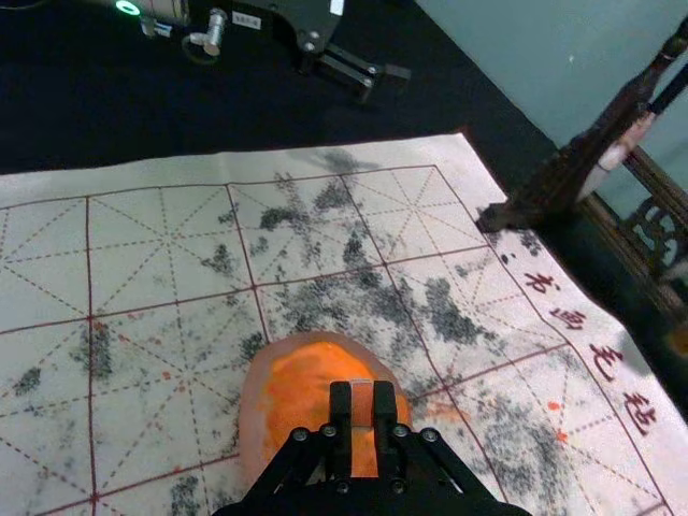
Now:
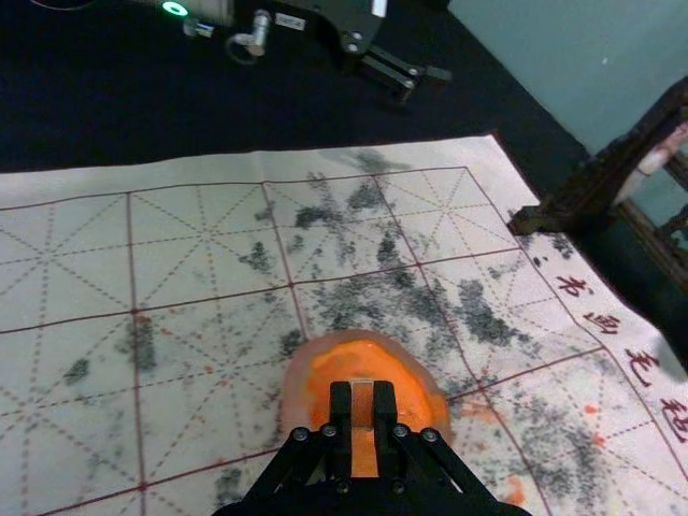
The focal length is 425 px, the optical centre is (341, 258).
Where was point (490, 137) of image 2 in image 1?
[460, 134]
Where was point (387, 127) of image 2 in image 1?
[356, 126]
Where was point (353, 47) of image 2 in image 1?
[310, 46]
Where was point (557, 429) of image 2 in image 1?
[520, 426]
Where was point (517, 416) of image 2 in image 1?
[481, 414]
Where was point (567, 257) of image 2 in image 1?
[534, 254]
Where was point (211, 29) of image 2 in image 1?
[169, 29]
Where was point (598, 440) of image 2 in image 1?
[560, 436]
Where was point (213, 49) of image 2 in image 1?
[179, 50]
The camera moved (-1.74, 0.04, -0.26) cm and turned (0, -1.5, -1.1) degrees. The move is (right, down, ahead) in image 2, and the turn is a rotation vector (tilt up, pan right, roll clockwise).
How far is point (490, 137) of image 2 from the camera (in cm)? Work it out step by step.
Match in image 1: (460, 134)
Lens distortion: small
Corrected for the turn = (460, 134) rotated by (0, 1.5, 1.1) degrees = (474, 135)
Parallax in x = 474 - 490 = -16 px
Pixels from centre = 474 - 341 = 133 px
Depth = (focal length * move right - pixels from centre * move ahead) / parallax = (425 * (-1.74) - 133 * (-0.26)) / (-16) = (-739.5 - (-34.58)) / (-16) = -704.92 / (-16) = 44.1 cm
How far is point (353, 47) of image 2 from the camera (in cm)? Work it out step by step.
Match in image 1: (310, 46)
Lens distortion: small
Corrected for the turn = (310, 46) rotated by (0, 1.5, 1.1) degrees = (325, 46)
Parallax in x = 325 - 353 = -28 px
Pixels from centre = 325 - 341 = -16 px
Depth = (focal length * move right - pixels from centre * move ahead) / parallax = (425 * (-1.74) - (-16) * (-0.26)) / (-28) = (-739.5 - 4.16) / (-28) = -743.66 / (-28) = 26.6 cm
